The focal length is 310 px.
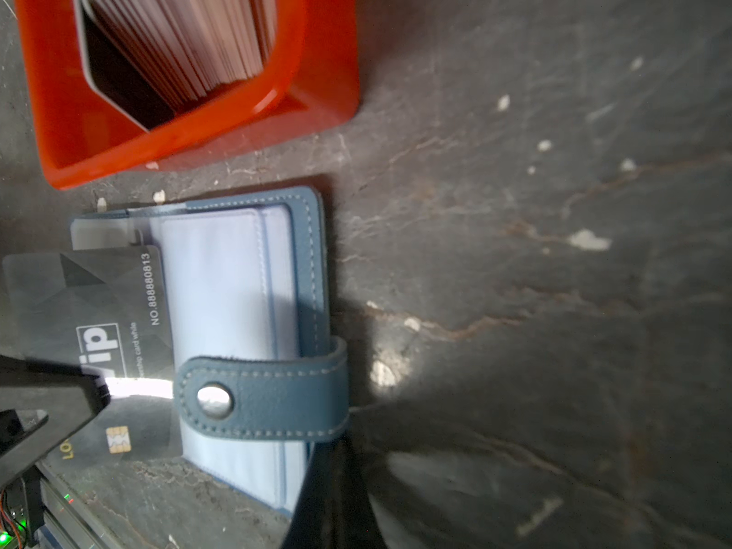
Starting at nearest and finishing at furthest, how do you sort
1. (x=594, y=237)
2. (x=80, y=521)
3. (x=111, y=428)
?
(x=594, y=237) < (x=111, y=428) < (x=80, y=521)

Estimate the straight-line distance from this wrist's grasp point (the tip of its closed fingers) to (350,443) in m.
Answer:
0.009

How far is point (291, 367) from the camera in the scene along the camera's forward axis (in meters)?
0.07

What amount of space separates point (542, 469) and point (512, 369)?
2.2 cm

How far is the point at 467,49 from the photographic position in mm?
70

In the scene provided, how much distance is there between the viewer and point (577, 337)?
0.07 metres

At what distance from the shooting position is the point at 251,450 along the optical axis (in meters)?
0.10

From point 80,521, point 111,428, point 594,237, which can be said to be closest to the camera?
point 594,237

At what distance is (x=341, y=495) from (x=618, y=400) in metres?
0.06

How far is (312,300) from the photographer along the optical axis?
8.8 centimetres

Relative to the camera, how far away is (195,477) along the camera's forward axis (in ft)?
0.44

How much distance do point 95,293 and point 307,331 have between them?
8.9 cm

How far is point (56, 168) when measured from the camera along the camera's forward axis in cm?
7.9

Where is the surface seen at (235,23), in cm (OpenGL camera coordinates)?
(-3.0, 5.4, -6.8)

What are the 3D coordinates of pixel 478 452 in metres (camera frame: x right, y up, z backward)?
(0.027, -0.041, -0.080)

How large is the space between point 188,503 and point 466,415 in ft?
0.47

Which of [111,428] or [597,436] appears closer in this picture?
[597,436]

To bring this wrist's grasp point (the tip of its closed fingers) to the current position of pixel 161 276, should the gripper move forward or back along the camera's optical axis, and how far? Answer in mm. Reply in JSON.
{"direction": "forward", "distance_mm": 19}

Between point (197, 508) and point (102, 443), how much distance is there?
0.169ft

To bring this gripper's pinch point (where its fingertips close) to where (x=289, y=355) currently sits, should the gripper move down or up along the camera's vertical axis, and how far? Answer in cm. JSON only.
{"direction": "up", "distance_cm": 2.8}

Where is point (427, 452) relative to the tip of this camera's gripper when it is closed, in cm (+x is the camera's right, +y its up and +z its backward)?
(2.8, 0.6, 0.8)

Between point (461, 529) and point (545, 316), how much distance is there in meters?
0.06

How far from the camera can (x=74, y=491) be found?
8.04 inches

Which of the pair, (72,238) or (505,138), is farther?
(72,238)

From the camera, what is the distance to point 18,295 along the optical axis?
10.2cm

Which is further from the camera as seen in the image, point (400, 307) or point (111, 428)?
point (111, 428)

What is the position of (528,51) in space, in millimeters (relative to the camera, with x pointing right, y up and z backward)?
(32, 42, -66)
